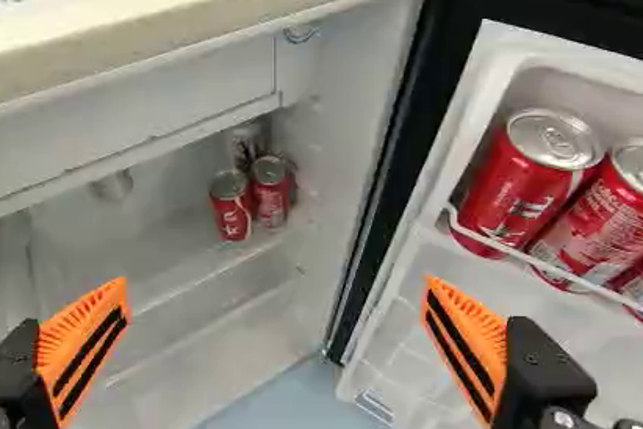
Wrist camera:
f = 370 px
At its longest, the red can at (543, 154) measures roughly 9 cm.
